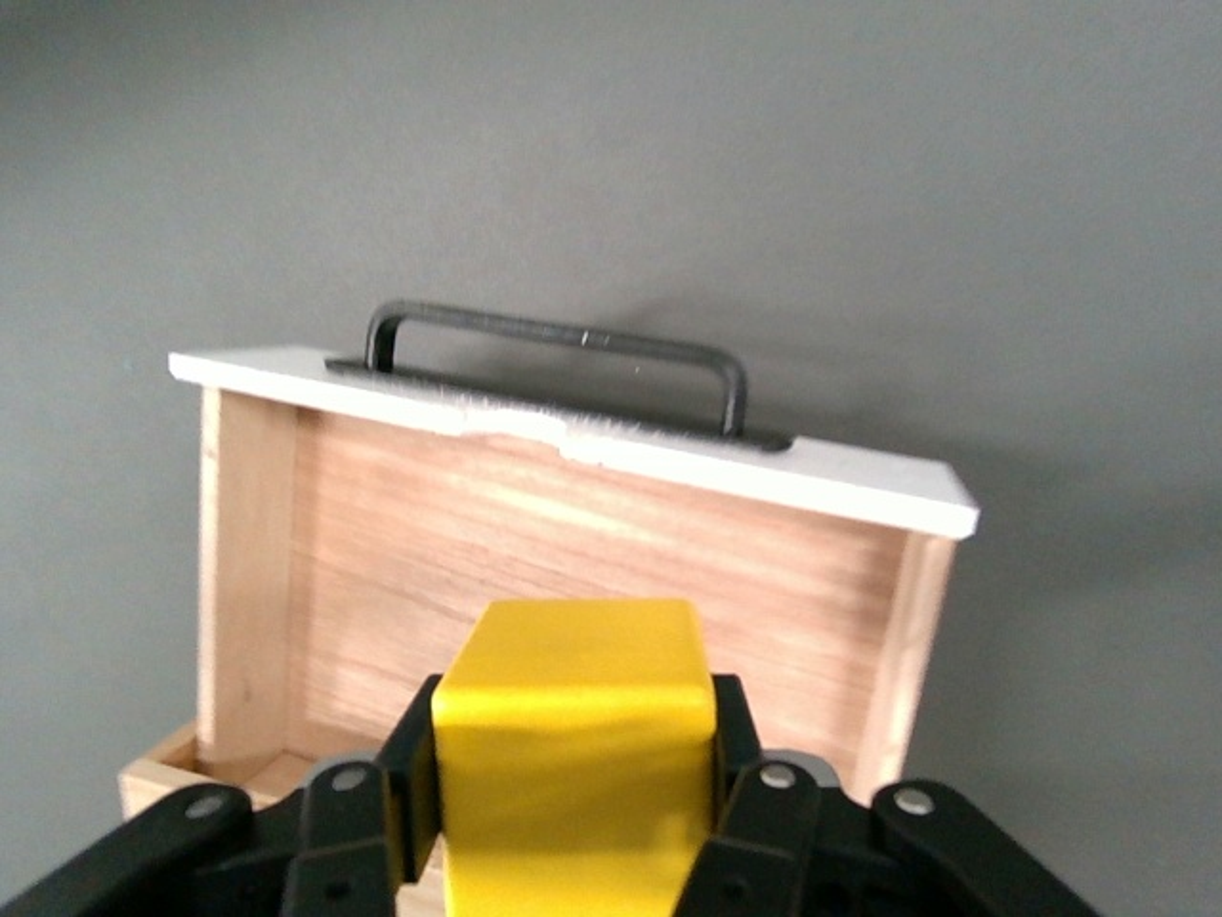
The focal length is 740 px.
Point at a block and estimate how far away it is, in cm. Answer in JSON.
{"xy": [575, 707], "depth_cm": 12.3}
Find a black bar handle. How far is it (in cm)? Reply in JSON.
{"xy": [464, 319], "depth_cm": 30.3}
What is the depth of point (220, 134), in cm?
45.9
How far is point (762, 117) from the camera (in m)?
0.37
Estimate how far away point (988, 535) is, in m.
0.40
